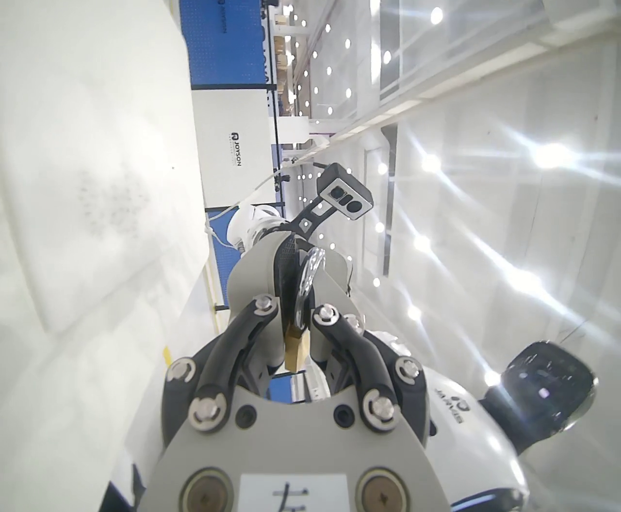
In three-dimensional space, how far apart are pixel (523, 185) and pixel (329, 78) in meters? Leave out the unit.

5.34

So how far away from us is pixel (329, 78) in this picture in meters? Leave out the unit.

6.04

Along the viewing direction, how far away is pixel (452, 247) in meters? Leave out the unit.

4.24

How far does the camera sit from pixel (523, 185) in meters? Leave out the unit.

3.15

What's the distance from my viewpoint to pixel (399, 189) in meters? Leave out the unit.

5.10

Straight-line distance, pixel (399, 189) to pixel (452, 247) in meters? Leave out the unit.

1.69

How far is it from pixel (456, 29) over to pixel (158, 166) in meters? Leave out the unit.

4.96

